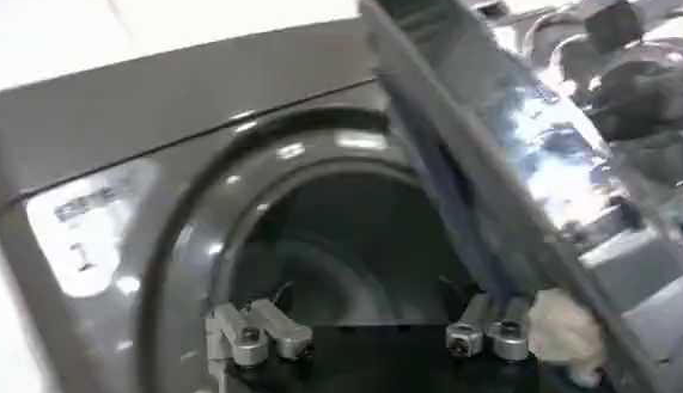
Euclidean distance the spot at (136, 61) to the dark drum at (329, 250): 351 mm
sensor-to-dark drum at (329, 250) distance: 520 mm
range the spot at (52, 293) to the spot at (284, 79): 386 mm
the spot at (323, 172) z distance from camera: 524 mm
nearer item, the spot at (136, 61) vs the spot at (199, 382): the spot at (199, 382)
